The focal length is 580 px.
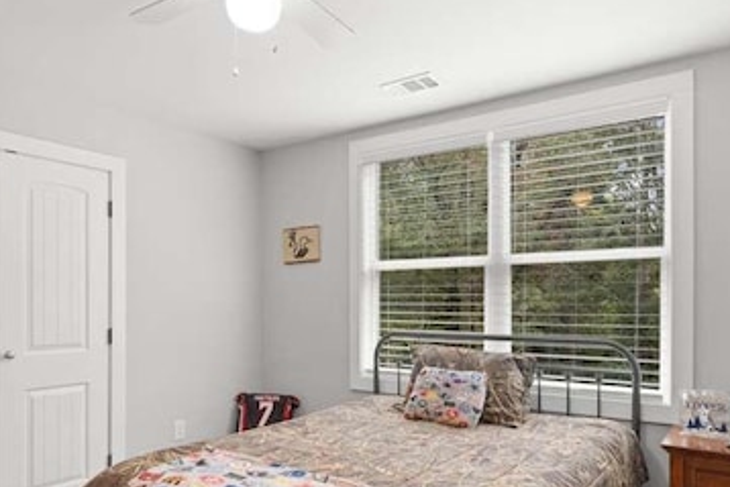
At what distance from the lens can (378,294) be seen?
4140 mm

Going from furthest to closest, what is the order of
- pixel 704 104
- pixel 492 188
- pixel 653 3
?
pixel 492 188, pixel 704 104, pixel 653 3

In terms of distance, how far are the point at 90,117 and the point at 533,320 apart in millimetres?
2925

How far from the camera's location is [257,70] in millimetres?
3162

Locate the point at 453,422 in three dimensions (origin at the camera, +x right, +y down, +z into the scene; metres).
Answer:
(0.44, 0.89, 2.81)

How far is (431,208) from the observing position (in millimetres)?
3962

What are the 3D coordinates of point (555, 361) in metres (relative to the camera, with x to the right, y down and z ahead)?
(1.09, 0.69, 3.34)

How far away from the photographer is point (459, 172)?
152 inches

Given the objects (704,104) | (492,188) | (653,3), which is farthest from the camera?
(492,188)

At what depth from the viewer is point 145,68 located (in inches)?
123

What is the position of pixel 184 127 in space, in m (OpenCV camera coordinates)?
(-1.26, -0.79, 4.11)

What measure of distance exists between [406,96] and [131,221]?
6.21 feet

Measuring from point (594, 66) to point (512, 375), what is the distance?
5.41 ft

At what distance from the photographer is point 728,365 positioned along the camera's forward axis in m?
2.81

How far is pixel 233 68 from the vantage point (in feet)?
10.3

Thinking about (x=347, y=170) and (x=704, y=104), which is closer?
(x=704, y=104)

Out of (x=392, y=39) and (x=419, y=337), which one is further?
(x=419, y=337)

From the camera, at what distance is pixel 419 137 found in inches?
155

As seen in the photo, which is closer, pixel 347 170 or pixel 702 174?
pixel 702 174

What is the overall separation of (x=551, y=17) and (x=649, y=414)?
1.98m

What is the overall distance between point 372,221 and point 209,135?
4.41ft

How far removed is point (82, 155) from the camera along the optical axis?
3466 millimetres

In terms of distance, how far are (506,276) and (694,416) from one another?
130cm
